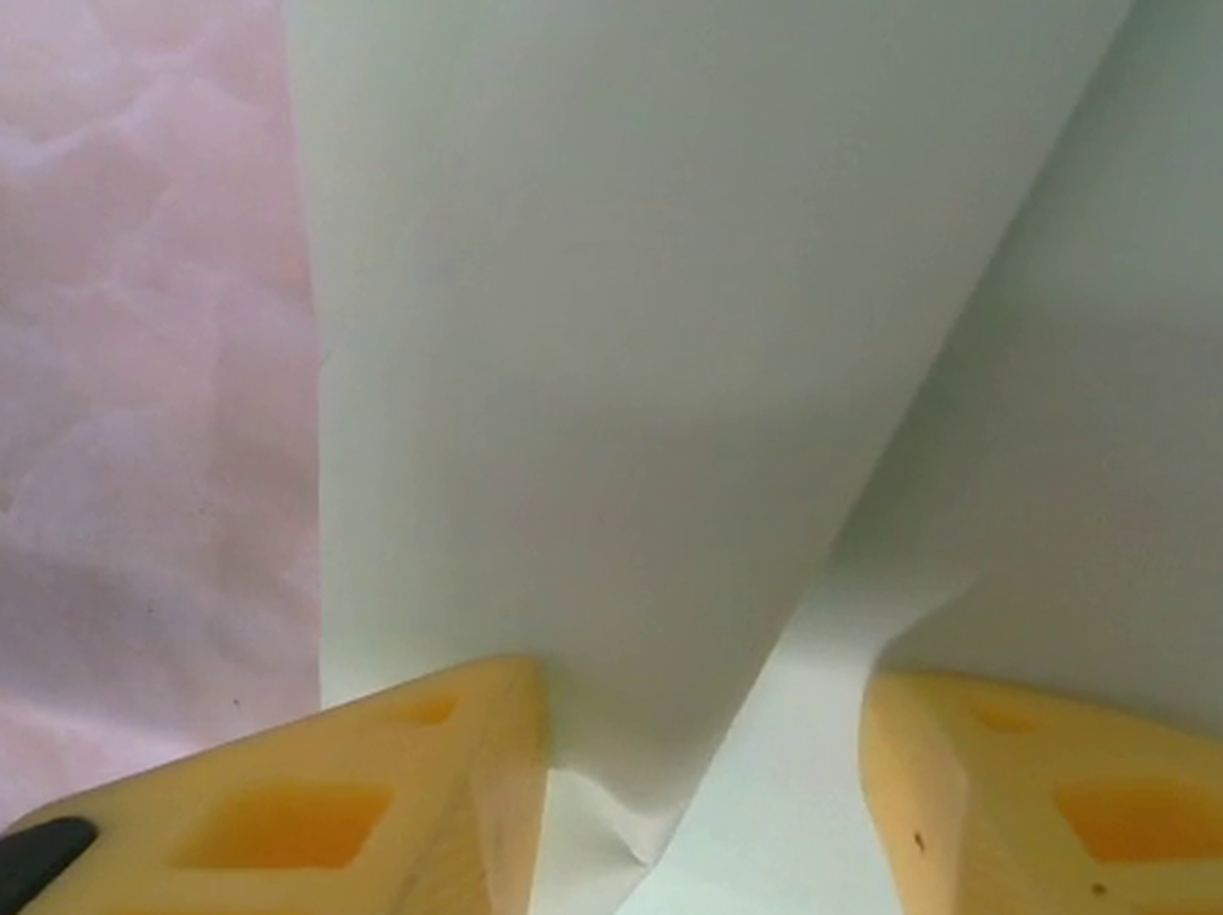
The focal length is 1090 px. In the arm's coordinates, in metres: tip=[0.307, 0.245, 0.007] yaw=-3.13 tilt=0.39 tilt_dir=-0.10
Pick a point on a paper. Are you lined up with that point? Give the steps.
Paper: at (746, 122)
Spot straight below the gripper: (725, 705)
Error right in the image ≈ 0.002 m
Error up in the image ≈ 0.052 m
Image right, in the arm's axes = (cos(yaw), sin(yaw)) = (cos(-3.13), sin(-3.13)) = (-1.000, -0.012)
Image up, in the arm's axes = (-sin(yaw), cos(yaw)) = (0.012, -1.000)
Move = error right * image right + error up * image up = 0.002 * (-1.000, -0.012) + 0.052 * (0.012, -1.000) = (-0.001, -0.052) m
Target = tip + move = (0.307, 0.245) + (-0.001, -0.052) = (0.306, 0.193) m
Distance to move = sqrt((-0.001)^2 + (-0.052)^2) = 0.052 m
Lined up (within 0.02 m)? 0.052 >= 0.02, so no
